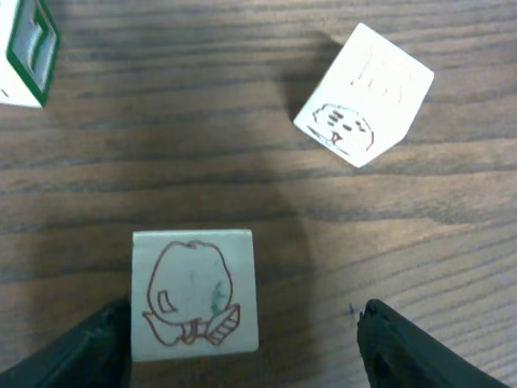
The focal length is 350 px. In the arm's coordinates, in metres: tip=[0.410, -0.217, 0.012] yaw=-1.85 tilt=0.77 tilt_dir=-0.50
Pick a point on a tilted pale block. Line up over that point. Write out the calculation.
Tilted pale block: pixel (363, 95)
Spot straight below the gripper: (243, 318)
Offset right in the picture ~ 0.034 m
Offset up in the picture ~ 0.066 m
Picture right, in the arm's axes = (cos(yaw), sin(yaw)) = (cos(-1.85), sin(-1.85)) = (-0.276, -0.961)
Picture up, in the arm's axes = (-sin(yaw), cos(yaw)) = (0.961, -0.276)
Move = offset right * picture right + offset up * picture up = 0.034 * (-0.276, -0.961) + 0.066 * (0.961, -0.276) = (0.054, -0.051) m
Target = tip + move = (0.410, -0.217) + (0.054, -0.051) = (0.464, -0.268) m
Distance to move = sqrt(0.054**2 + (-0.051)**2) = 0.074 m
Lined up before moving (within 0.02 m)? 0.074 >= 0.02, so no
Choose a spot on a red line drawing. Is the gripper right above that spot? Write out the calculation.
Red line drawing: pixel (193, 291)
Spot straight below the gripper: (243, 318)
Offset right in the picture ~ -0.015 m
Offset up in the picture ~ 0.007 m
Picture right, in the arm's axes = (cos(yaw), sin(yaw)) = (cos(-1.85), sin(-1.85)) = (-0.276, -0.961)
Picture up, in the arm's axes = (-sin(yaw), cos(yaw)) = (0.961, -0.276)
Move = offset right * picture right + offset up * picture up = -0.015 * (-0.276, -0.961) + 0.007 * (0.961, -0.276) = (0.011, 0.012) m
Target = tip + move = (0.410, -0.217) + (0.011, 0.012) = (0.421, -0.205) m
Distance to move = sqrt(0.011**2 + 0.012**2) = 0.016 m
Lined up (within 0.02 m)? 0.016 < 0.02, so yes
